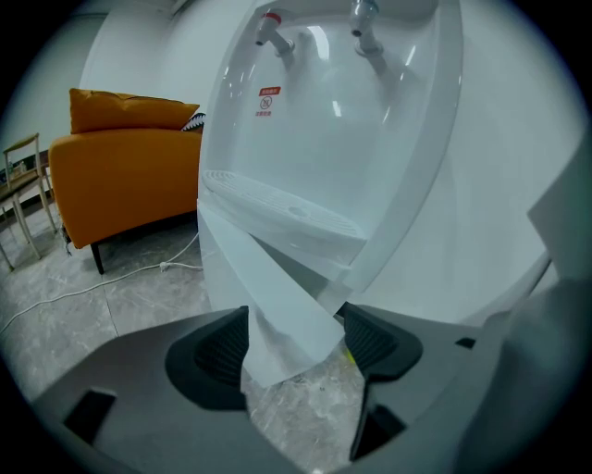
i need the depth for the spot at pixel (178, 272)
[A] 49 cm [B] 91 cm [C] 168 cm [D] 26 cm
A
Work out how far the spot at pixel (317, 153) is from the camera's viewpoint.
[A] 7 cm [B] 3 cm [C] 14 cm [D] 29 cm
C
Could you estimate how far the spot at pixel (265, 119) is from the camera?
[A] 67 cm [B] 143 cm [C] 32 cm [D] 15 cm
D
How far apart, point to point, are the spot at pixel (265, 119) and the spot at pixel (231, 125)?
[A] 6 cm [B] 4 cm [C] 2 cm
A
